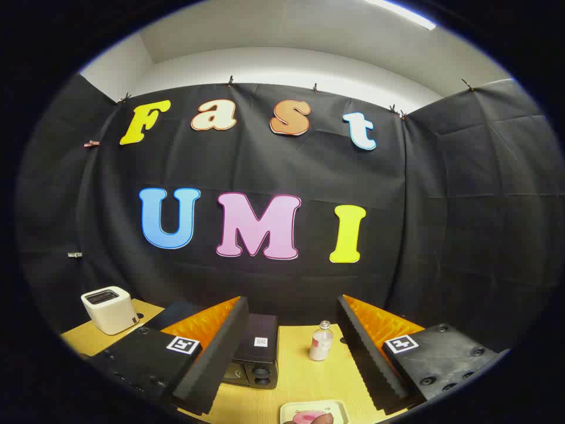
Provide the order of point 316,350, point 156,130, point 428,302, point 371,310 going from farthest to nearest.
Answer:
point 156,130
point 428,302
point 316,350
point 371,310

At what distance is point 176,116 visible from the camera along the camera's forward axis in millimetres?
791

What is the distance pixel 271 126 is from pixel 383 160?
605 mm

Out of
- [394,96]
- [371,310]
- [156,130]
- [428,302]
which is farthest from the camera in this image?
[394,96]

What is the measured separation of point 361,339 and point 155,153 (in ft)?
3.479

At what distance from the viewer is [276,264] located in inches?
31.75

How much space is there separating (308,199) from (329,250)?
276 mm

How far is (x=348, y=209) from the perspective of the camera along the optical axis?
85.0cm

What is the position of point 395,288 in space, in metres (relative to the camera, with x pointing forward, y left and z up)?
(0.839, -0.614, -0.476)

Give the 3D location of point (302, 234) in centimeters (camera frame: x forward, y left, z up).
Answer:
(82.5, -8.7, -10.9)

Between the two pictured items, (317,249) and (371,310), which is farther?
(317,249)

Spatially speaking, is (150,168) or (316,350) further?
(150,168)

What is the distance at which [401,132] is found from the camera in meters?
0.896

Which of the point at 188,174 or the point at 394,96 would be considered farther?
the point at 394,96

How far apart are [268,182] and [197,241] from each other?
0.427 meters

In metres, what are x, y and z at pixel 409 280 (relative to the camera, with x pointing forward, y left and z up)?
(0.780, -0.652, -0.398)

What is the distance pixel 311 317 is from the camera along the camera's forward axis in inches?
31.67

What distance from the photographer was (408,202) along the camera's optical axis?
2.830 feet

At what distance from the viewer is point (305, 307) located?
2.643 ft

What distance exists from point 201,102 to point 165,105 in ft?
0.803

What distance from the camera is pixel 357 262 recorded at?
843 millimetres

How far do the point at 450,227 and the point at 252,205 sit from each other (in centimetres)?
91.0

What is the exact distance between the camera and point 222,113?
0.821m
